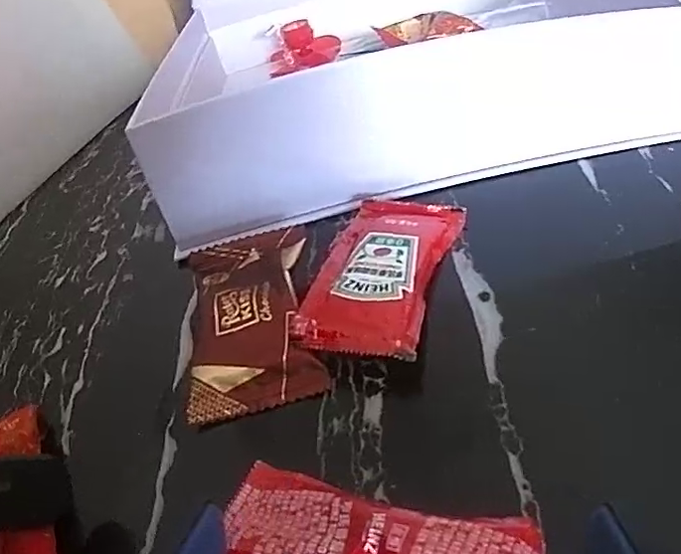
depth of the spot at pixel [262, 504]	13.7 centimetres.
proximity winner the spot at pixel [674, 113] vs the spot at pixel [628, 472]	The spot at pixel [628, 472].
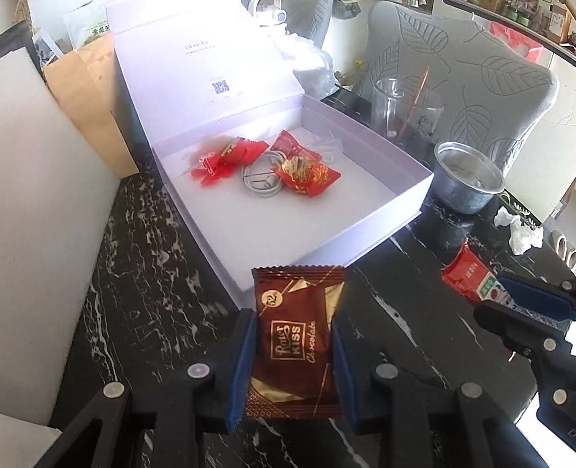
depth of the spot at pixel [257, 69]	35.2 centimetres.
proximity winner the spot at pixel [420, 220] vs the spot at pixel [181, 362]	The spot at pixel [181, 362].
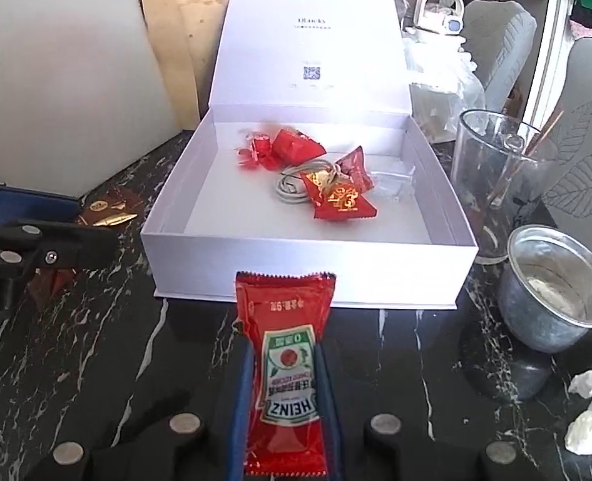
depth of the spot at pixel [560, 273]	26.3 centimetres.
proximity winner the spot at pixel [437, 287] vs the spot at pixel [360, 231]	The spot at pixel [437, 287].
